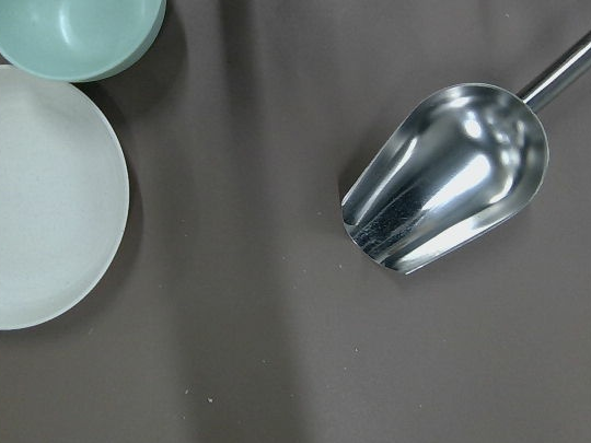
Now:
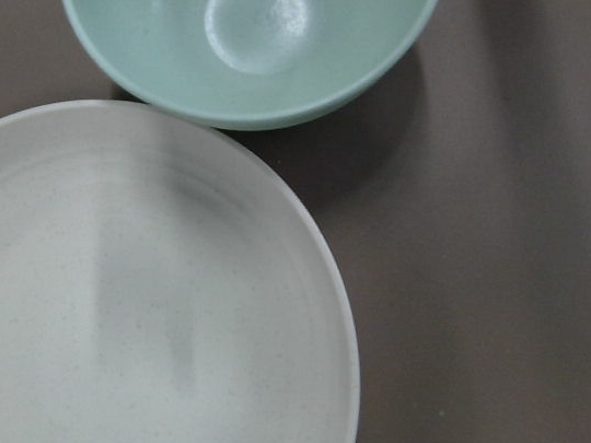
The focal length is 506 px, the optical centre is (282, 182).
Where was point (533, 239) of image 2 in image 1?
[234, 136]
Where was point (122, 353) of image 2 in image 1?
[31, 193]
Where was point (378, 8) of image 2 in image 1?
[149, 14]
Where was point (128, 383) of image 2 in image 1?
[34, 207]
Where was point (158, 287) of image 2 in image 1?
[47, 161]
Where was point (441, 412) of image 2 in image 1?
[183, 220]
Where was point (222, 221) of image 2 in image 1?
[79, 127]
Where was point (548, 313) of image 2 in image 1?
[238, 173]
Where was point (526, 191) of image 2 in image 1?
[233, 112]
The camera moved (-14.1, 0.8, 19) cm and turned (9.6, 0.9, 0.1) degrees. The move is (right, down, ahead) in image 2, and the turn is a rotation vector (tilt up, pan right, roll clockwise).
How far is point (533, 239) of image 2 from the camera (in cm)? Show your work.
Match in image 1: (234, 136)
Lens distortion: small
Without the rotation = (234, 136) rotated by (-9.6, -0.9, -0.1) degrees = (226, 221)
Parallax in x = 226 - 533 = -307 px
Pixels from centre = 226 - 282 = -56 px
Depth = (focal length * move right - pixels from centre * move ahead) / parallax = (506 * (-14.1) - (-56) * 19) / (-307) = (-7134.6 - (-1064)) / (-307) = -6070.6 / (-307) = 19.8 cm
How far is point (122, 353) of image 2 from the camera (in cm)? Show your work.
Match in image 1: (31, 193)
Lens distortion: small
Without the rotation = (31, 193) rotated by (-9.6, -0.9, -0.1) degrees = (16, 280)
Parallax in x = 16 - 122 = -106 px
Pixels from centre = 16 - 282 = -266 px
Depth = (focal length * move right - pixels from centre * move ahead) / parallax = (506 * (-14.1) - (-266) * 19) / (-106) = (-7134.6 - (-5054)) / (-106) = -2080.6 / (-106) = 19.6 cm
